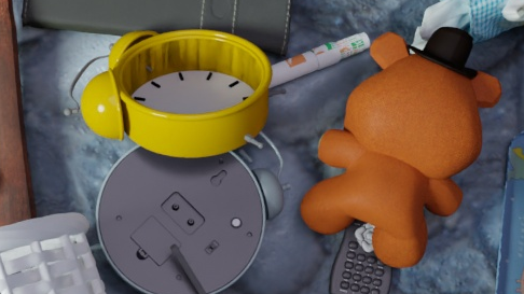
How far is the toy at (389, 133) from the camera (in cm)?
71.8
